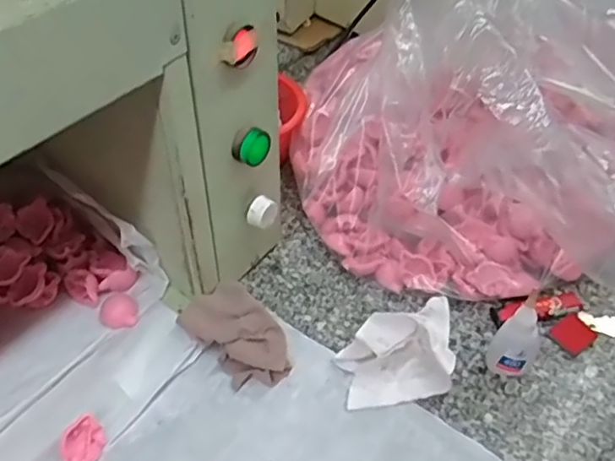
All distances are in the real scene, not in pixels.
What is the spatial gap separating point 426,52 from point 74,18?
30.4cm

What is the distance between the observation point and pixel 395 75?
1.654ft

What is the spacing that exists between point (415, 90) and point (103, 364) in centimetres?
32.9

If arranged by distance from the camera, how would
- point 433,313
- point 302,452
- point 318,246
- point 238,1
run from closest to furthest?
point 238,1 < point 302,452 < point 433,313 < point 318,246

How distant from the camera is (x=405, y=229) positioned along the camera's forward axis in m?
0.549

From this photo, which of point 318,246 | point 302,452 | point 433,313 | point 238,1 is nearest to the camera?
point 238,1

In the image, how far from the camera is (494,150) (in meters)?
0.533

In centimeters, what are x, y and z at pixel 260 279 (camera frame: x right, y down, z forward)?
(-4.2, 4.4, 55.0)

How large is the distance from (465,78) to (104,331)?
0.339 meters

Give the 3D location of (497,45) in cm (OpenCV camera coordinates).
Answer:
(14.1, -13.8, 45.7)

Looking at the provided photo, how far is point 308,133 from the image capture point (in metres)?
0.600

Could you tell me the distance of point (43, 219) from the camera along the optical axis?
1.681 ft

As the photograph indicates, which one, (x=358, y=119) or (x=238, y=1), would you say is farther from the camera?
(x=358, y=119)

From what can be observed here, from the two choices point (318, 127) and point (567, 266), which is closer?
point (567, 266)

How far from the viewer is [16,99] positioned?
274 mm

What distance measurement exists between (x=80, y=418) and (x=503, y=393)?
310 mm

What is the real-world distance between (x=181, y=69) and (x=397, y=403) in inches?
11.15

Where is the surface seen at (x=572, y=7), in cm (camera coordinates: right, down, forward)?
(24.9, -21.0, 57.6)

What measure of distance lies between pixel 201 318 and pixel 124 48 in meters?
0.224

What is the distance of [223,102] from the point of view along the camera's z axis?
41.3cm

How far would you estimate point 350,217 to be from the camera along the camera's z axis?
0.551 m

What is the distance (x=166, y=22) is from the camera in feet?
1.131

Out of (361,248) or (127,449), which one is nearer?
(127,449)
